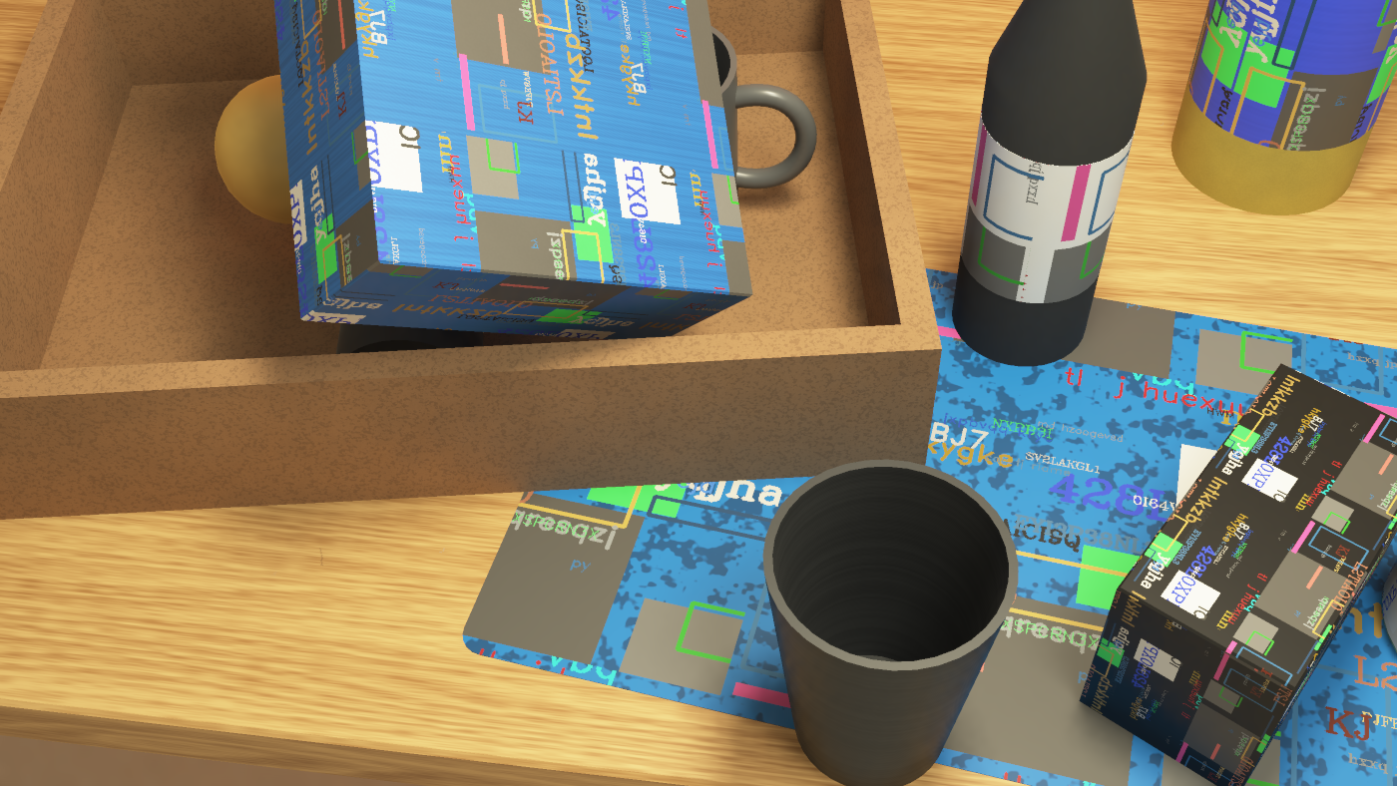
the cup at x=884, y=599 depth estimate - 0.537 m
the box at x=1249, y=579 depth estimate - 0.492 m
the point at x=823, y=57 depth estimate - 0.802 m
the point at x=822, y=293 depth estimate - 0.686 m
the point at x=207, y=277 depth estimate - 0.704 m
